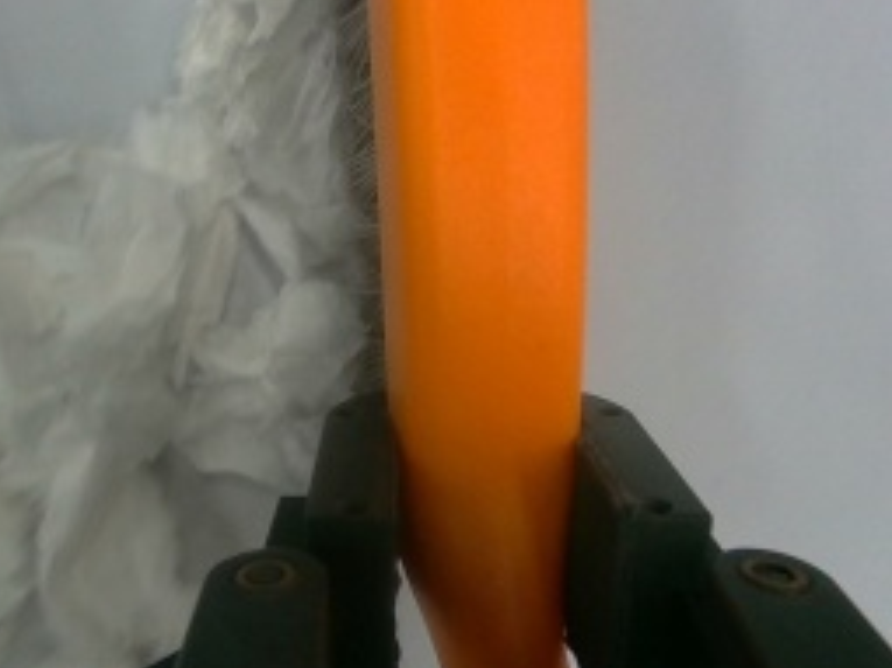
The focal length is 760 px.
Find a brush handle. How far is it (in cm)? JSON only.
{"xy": [473, 54], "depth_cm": 8.0}
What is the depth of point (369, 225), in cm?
14.7
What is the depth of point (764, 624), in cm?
6.4
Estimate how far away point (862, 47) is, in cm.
16.1
